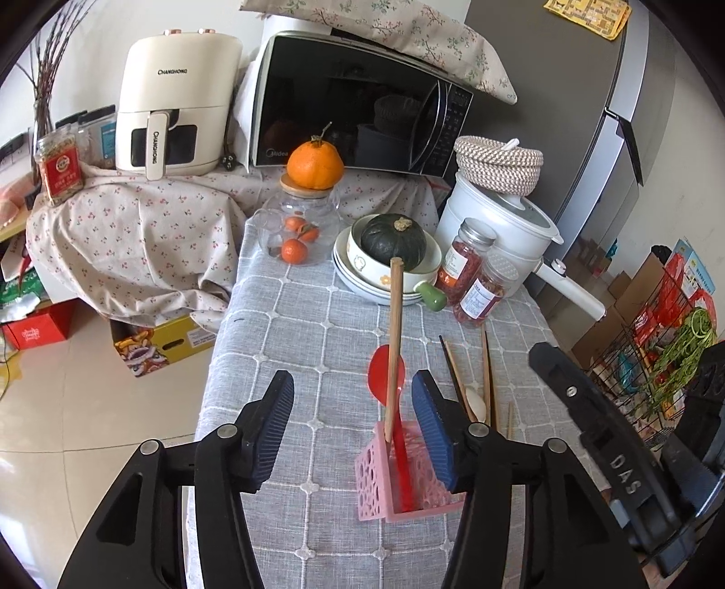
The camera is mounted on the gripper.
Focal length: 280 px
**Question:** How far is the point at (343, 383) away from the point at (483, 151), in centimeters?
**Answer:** about 41.7 centimeters

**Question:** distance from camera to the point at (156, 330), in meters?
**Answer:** about 0.489 meters

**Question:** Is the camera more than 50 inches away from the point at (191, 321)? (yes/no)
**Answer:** no

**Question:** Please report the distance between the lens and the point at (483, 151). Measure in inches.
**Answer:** about 14.7 inches

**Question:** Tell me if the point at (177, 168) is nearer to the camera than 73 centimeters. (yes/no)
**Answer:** yes

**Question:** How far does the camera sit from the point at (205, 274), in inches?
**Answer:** about 20.1 inches

